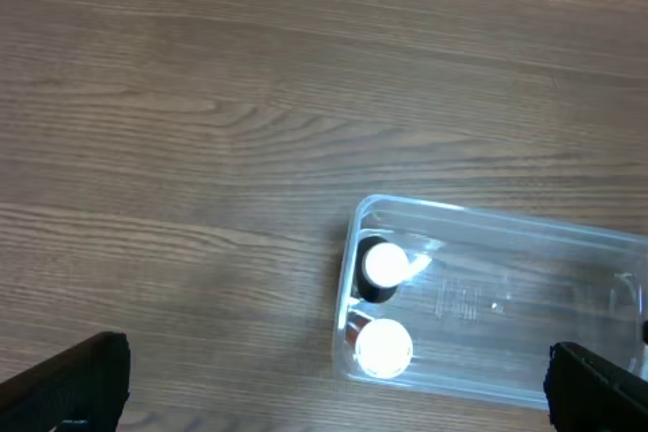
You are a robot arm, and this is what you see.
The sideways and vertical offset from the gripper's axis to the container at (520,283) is 179 millimeters right and 182 millimeters down.
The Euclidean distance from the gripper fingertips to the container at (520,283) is 373 millimeters.
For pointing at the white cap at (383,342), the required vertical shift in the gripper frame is down.
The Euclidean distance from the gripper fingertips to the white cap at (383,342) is 171 millimeters.
